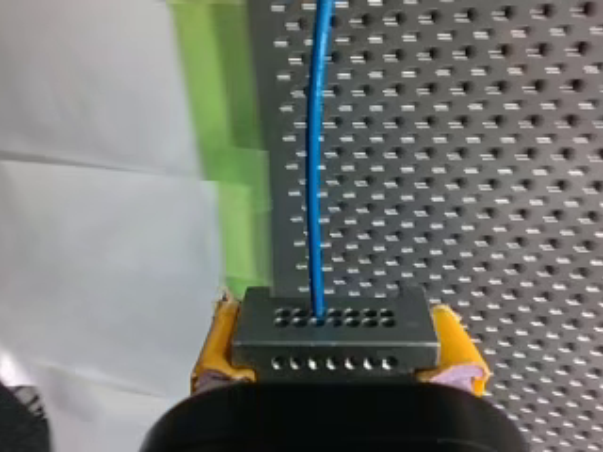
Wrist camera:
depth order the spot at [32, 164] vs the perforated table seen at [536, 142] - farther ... The spot at [32, 164]
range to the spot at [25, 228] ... 511 mm
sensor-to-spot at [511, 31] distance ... 313 mm
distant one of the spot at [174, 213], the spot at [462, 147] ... The spot at [174, 213]
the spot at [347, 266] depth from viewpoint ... 414 mm
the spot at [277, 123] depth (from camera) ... 381 mm
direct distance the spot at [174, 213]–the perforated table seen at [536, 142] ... 266 mm
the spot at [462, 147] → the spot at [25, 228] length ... 381 mm
